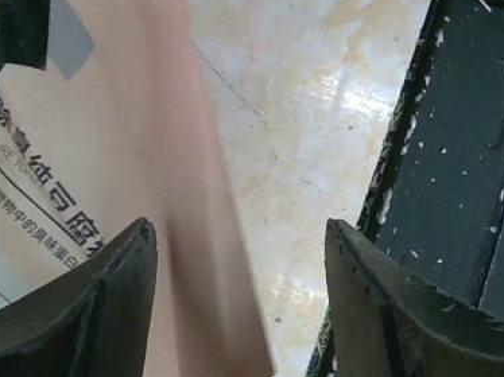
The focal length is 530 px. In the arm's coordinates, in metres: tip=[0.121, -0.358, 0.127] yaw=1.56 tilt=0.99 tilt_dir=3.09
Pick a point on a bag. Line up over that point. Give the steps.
Bag: at (6, 104)
Where the gripper would land: (231, 231)
Gap right in the image ≈ -0.086 m
Gap up in the image ≈ 0.047 m
Image right, in the arm's axes = (cos(yaw), sin(yaw)) = (cos(1.56), sin(1.56)) = (0.011, 1.000)
Image up, in the arm's axes = (-sin(yaw), cos(yaw)) = (-1.000, 0.011)
Move = gap right × image right + gap up × image up = -0.086 × (0.011, 1.000) + 0.047 × (-1.000, 0.011) = (-0.048, -0.085) m
New position = tip + move = (0.121, -0.358) + (-0.048, -0.085) = (0.073, -0.443) m
Length of the move = √((-0.048)² + (-0.085)²) = 0.098 m
Lined up before the move (within 0.02 m)? 0.098 ≥ 0.02, so no
